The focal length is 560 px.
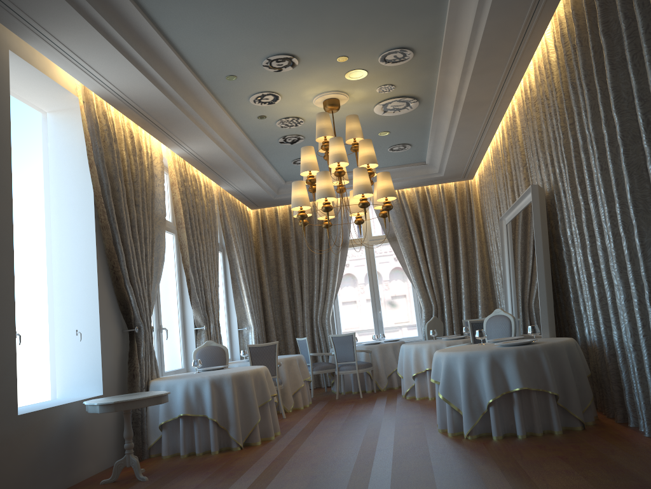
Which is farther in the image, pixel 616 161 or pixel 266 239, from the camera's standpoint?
pixel 266 239

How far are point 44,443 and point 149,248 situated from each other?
2.82 meters

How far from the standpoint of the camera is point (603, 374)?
5.80 m

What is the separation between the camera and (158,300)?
8.16 m

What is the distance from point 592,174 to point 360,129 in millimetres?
3103

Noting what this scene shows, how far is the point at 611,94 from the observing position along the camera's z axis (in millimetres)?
4636

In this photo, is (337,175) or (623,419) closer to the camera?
(623,419)

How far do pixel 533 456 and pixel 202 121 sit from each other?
560 centimetres

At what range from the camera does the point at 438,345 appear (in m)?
8.53

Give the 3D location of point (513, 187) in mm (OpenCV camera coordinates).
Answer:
(2977, -902, 8935)

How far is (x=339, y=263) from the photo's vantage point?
40.4 ft

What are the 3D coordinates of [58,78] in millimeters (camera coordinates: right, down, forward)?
(-2836, -1761, 5996)

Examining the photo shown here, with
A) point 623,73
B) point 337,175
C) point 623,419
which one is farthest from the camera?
point 337,175

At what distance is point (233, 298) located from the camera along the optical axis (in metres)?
11.1

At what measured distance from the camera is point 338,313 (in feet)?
41.5

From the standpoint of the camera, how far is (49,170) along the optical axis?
6524 millimetres

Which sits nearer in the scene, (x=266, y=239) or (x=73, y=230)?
(x=73, y=230)

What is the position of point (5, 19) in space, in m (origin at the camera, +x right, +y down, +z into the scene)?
(-2.71, -1.90, 4.77)

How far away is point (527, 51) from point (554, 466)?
176 inches

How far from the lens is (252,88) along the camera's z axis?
7201 mm

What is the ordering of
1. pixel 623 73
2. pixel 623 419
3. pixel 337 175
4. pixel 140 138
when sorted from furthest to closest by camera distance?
1. pixel 140 138
2. pixel 337 175
3. pixel 623 419
4. pixel 623 73

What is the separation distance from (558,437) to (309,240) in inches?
321

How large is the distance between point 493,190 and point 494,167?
0.62 m
